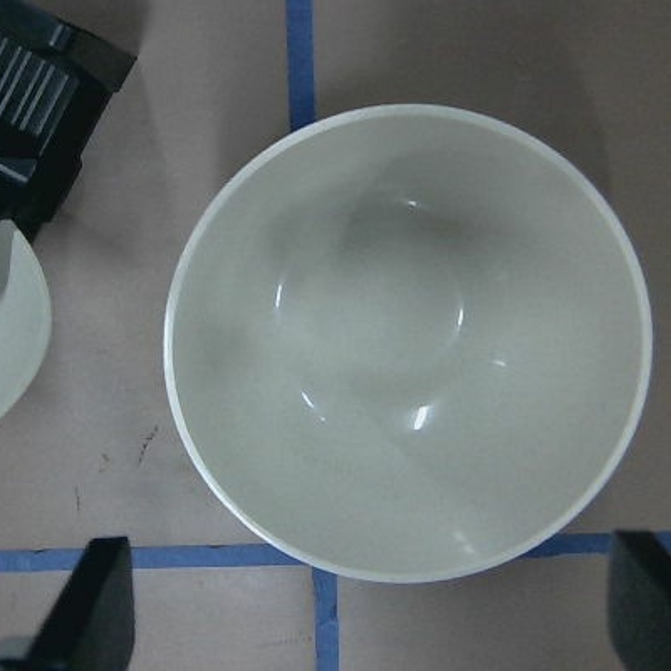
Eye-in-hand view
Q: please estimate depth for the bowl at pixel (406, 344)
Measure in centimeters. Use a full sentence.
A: Seen from the camera, the bowl at pixel (406, 344) lies at a depth of 31.1 centimetres.
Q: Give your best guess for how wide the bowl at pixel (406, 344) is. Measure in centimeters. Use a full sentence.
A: The breadth of the bowl at pixel (406, 344) is about 15.2 centimetres.
